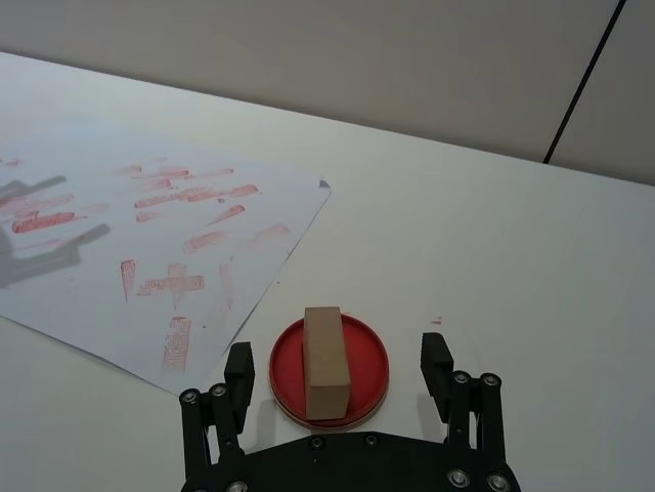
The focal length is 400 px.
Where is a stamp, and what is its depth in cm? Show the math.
Location: (328, 360)
Opposite edges: (324, 306), (329, 418)
Apparent size = √((329 - 324)² + (418 - 306)²) = 112 px
Real size ≈ 5.2 cm
Depth = focal length × real size / apparent size = 400 × 5.2 / 112 = 18.6 cm
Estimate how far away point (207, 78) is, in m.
0.450
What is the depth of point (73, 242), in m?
0.291
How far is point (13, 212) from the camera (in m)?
0.310
